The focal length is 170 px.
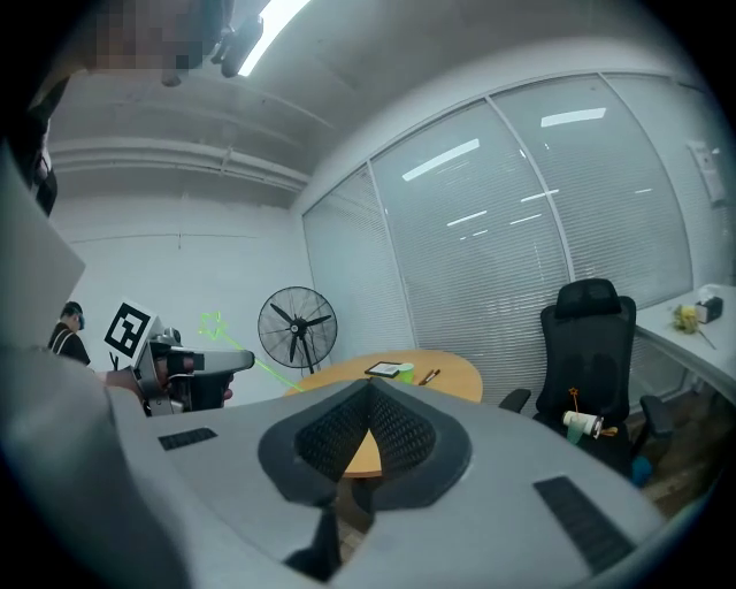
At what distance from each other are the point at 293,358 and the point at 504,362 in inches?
68.07

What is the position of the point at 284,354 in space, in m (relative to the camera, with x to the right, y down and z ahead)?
(-0.806, 0.585, 1.511)

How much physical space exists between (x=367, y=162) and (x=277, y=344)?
1869 millimetres

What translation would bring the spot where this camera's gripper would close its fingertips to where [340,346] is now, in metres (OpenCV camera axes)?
(-0.298, 0.518, 1.696)

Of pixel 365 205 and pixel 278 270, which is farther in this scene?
pixel 278 270

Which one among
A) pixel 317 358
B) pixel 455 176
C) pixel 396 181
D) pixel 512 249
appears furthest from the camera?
pixel 317 358

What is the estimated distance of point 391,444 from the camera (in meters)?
0.077

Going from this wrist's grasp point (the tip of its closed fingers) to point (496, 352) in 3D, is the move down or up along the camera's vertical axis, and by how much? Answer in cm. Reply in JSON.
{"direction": "down", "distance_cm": 32.7}

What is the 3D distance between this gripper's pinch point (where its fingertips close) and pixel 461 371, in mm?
808

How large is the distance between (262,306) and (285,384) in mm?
862

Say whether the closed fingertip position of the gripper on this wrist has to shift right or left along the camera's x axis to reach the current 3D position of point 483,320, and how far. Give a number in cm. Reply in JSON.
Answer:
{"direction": "right", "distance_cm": 72.8}

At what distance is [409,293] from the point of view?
1290 mm

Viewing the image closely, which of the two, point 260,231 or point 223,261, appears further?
point 260,231

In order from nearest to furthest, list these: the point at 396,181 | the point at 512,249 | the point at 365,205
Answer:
the point at 512,249
the point at 396,181
the point at 365,205

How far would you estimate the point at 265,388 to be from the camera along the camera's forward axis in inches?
57.90

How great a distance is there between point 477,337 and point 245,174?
255.9 cm

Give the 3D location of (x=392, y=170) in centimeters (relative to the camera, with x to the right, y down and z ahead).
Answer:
(18.8, -99.7, 124.2)

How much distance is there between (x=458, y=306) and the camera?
108.1 cm

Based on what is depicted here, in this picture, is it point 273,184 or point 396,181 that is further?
point 273,184

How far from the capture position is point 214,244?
4.603 ft

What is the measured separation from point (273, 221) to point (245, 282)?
0.857 m

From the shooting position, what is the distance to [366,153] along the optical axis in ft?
4.446

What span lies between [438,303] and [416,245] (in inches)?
17.24

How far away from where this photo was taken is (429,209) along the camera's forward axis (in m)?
1.117

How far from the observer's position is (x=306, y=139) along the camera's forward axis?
183.0cm

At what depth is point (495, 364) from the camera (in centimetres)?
95.0

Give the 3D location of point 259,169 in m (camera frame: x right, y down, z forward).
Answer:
(-1.200, -1.348, 1.476)
